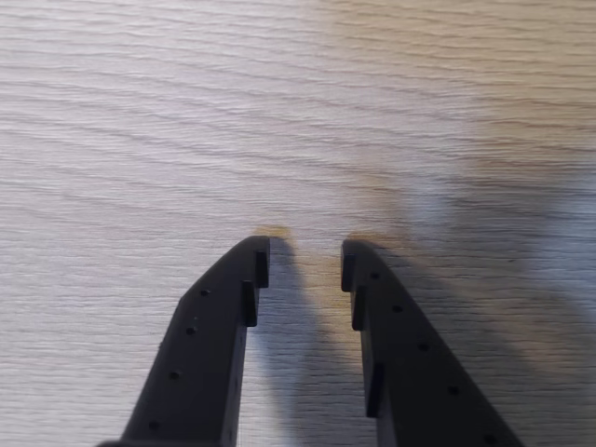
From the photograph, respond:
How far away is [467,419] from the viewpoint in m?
0.062

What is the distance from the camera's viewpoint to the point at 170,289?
5.13 inches

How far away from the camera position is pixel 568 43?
0.336ft

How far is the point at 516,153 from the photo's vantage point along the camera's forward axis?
0.111 m

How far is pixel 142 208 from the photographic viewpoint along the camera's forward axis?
12.3 centimetres

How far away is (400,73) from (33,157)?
0.398 feet

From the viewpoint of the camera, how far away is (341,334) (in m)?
0.128

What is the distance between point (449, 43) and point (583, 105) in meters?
0.050

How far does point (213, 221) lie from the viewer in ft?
0.398

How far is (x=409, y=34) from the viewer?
0.360ft

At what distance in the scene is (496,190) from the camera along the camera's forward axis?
11.4 centimetres

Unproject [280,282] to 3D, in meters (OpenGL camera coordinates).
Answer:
(-0.003, -0.021, -0.127)

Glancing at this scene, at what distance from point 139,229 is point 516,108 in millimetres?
121

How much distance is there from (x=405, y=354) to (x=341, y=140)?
0.062 m

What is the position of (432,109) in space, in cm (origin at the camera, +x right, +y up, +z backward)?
(4.1, 2.9, -11.3)

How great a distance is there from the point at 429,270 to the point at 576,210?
0.179 feet

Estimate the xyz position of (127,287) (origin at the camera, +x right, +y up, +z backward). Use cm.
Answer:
(-5.4, -2.5, -13.1)

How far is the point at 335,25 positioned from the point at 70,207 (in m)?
0.101
